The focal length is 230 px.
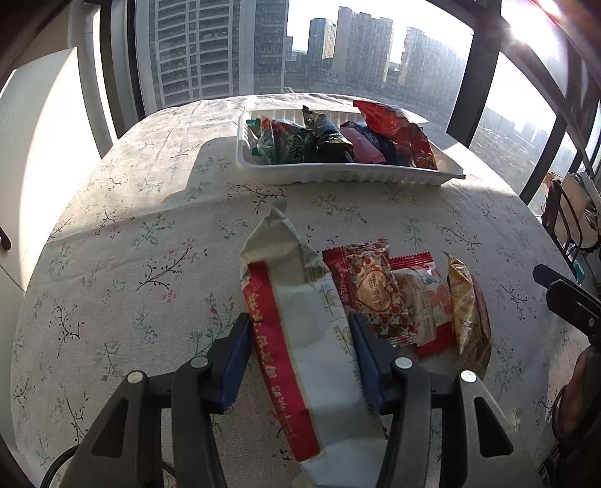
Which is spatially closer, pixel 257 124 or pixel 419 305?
pixel 419 305

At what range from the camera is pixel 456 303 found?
121 mm

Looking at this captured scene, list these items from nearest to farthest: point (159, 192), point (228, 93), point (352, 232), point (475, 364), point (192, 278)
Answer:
point (475, 364) → point (192, 278) → point (352, 232) → point (159, 192) → point (228, 93)

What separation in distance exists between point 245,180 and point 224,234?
75 mm

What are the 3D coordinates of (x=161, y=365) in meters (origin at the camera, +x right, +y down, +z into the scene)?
(-0.081, 0.061, 0.105)

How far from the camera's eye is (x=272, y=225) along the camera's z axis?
0.377 ft

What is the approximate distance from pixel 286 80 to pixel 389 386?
69.6 centimetres

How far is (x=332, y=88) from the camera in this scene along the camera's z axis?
1.760ft

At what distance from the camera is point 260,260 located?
4.48 inches

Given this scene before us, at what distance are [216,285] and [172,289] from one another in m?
0.03

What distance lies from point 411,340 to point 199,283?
13.7cm

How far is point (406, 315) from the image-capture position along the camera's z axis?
122mm

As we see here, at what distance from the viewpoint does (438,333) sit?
119 millimetres

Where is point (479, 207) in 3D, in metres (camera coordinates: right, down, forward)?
(0.239, -0.070, 0.237)

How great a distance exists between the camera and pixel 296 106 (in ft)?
1.35

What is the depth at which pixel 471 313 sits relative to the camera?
106mm

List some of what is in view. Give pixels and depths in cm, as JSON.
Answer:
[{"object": "white-and-red packet", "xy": [423, 300], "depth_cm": 12.7}, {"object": "white tray", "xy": [337, 176], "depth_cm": 21.2}, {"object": "red heart-print packet", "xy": [372, 288], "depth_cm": 13.2}, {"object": "gold packet", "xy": [468, 311], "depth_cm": 10.8}]

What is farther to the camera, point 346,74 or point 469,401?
point 346,74
